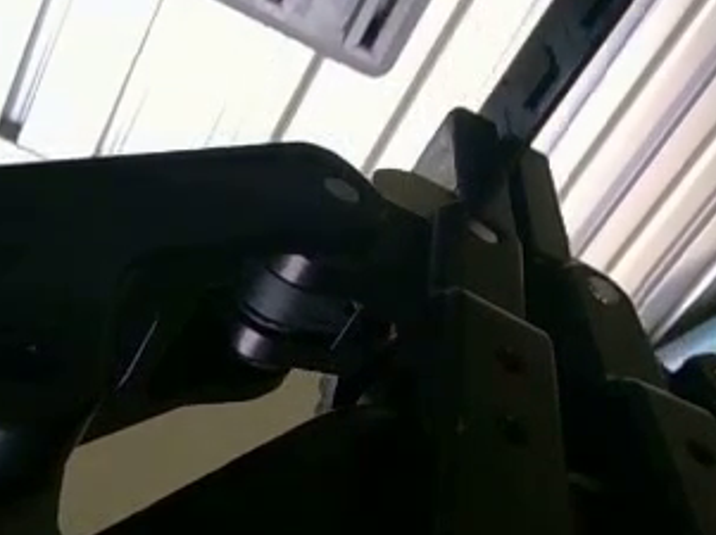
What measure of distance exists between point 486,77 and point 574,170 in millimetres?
57

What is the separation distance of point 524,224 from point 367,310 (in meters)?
0.036

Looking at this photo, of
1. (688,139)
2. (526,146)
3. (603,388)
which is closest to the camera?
(603,388)

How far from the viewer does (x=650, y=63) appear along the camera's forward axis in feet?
1.193

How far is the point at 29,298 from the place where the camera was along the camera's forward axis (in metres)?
0.079

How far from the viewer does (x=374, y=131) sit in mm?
389

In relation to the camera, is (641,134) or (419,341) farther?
(641,134)

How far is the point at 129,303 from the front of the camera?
8.9 centimetres

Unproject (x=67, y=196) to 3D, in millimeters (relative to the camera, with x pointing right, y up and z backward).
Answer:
(-27, 7, -91)

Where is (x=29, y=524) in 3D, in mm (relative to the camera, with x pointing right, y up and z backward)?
(-24, -19, -73)

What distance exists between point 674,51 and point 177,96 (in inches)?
7.91

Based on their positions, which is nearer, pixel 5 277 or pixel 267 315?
pixel 5 277

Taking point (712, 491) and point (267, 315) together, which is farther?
point (267, 315)

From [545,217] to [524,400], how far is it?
0.183ft

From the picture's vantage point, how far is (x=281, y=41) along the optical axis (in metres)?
0.370

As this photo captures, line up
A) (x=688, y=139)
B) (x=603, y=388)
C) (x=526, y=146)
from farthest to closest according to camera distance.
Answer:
(x=688, y=139) → (x=526, y=146) → (x=603, y=388)

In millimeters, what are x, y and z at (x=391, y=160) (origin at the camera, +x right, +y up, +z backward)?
(15, 45, -396)

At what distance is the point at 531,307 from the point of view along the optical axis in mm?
122

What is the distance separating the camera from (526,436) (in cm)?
8.1

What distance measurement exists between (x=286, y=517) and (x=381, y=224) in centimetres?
4.4

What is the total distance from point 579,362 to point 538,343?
14mm

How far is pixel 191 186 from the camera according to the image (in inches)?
3.93

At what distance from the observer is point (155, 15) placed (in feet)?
1.207
